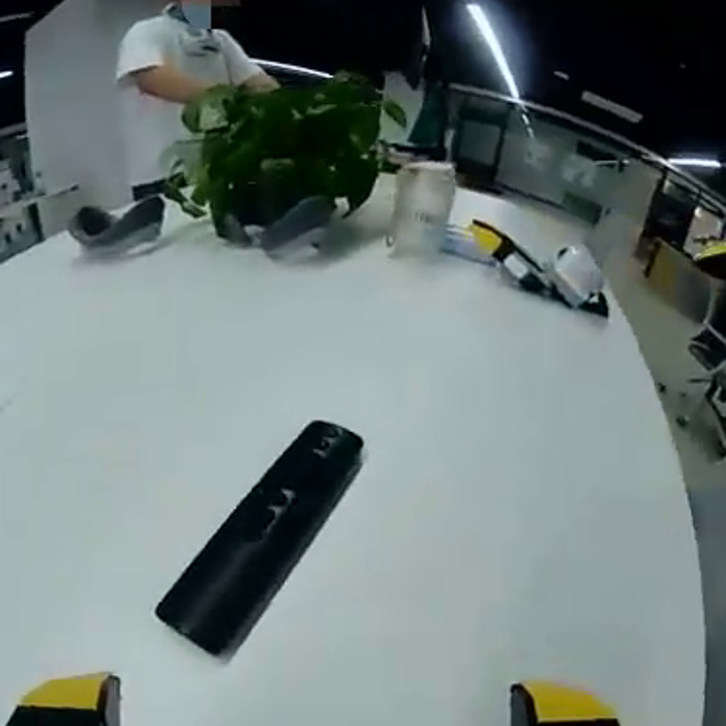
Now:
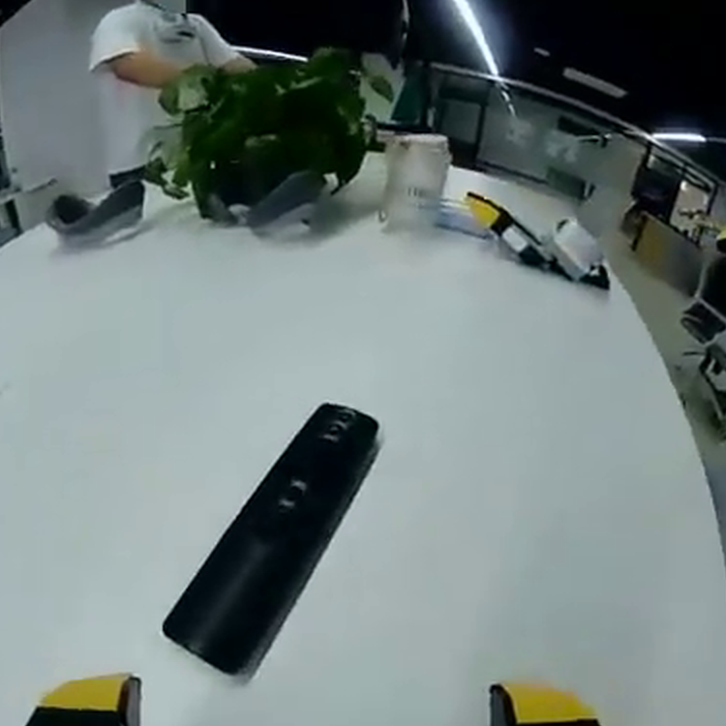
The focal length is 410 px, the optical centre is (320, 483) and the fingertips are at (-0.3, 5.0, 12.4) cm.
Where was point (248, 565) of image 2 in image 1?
[236, 561]
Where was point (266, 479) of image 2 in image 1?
[257, 486]
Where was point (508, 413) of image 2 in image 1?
[491, 433]
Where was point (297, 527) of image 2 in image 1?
[282, 529]
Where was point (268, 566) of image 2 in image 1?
[254, 562]
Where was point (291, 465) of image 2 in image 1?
[280, 475]
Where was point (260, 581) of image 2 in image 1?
[246, 575]
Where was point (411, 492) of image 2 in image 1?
[390, 503]
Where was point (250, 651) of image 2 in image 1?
[233, 636]
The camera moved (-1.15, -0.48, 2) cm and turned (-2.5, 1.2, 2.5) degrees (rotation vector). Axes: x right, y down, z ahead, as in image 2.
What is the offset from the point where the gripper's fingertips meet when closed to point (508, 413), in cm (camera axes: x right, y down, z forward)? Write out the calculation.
Same point in image 1: (491, 433)
Lens distortion: too large to triangulate
Estimated depth ≈ 24.9 cm
Right of the camera ≈ 12.4 cm
Down from the camera ≈ -4.6 cm
From the fingertips = (right, down, depth) - fingertips = (12.4, -4.6, 24.9) - (-0.3, 5.0, 12.4) = (12.7, -9.6, 12.5) cm
If I closed now, would that point be between the fingertips? no
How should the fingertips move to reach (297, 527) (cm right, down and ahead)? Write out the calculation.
Same point in image 1: (282, 529)
Lens distortion: small
With the camera's turn undone = (282, 529) rotated by (2.5, -1.2, -2.5) degrees = (275, 513)
Parallax in x = 275 - 297 = -22 px
Pixels from centre = 275 - 320 = -45 px
Depth = (focal length × move right - pixels from centre × move ahead) / parallax = (410 × (-1.15) - (-45) × 2) / (-22) = (-471.5 - (-90)) / (-22) = -381.5 / (-22) = 17.3 cm
Right of the camera = (x - centre x) × depth / focal length = (297 - 320) × 17.3 / 410 = -1.0 cm
Down from the camera = (y - centre y) × depth / focal length = (527 - 483) × 17.3 / 410 = 1.9 cm
From the fingertips = (right, down, depth) - fingertips = (-1.0, 1.9, 17.3) - (-0.3, 5.0, 12.4) = (-0.7, -3.1, 4.9) cm
If I closed now, would that point be between the fingertips? no
